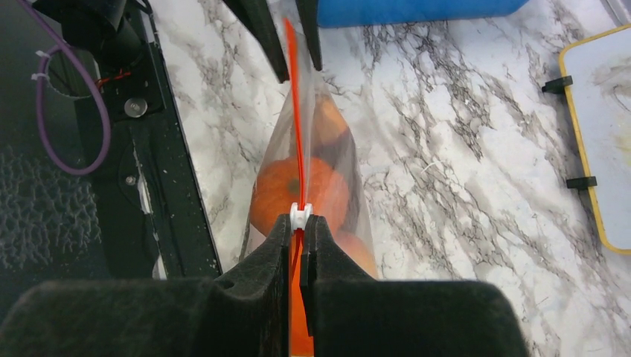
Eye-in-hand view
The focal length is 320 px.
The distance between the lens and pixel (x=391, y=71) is 0.477 metres.
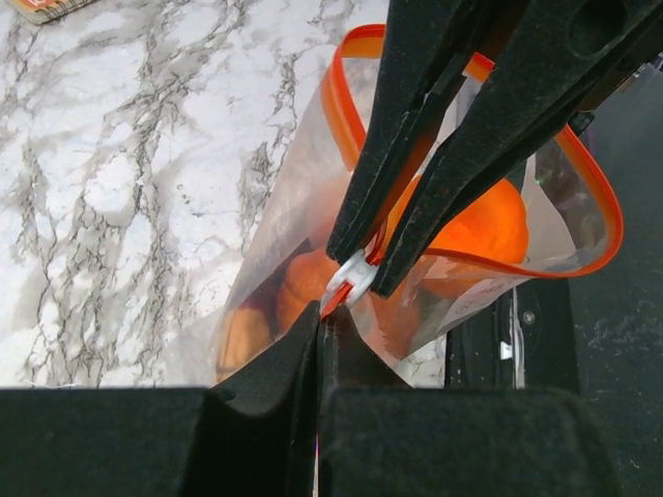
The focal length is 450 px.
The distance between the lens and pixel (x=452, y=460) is 0.030 metres.
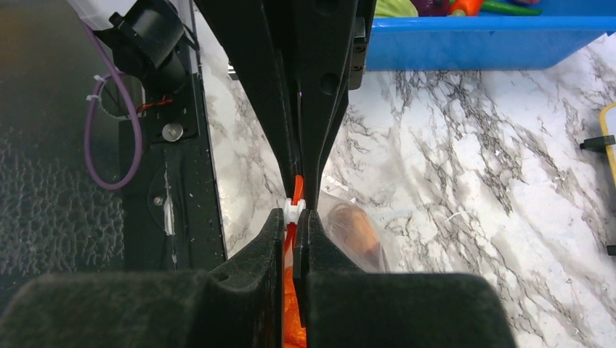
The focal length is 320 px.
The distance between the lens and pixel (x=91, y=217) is 0.413 metres.
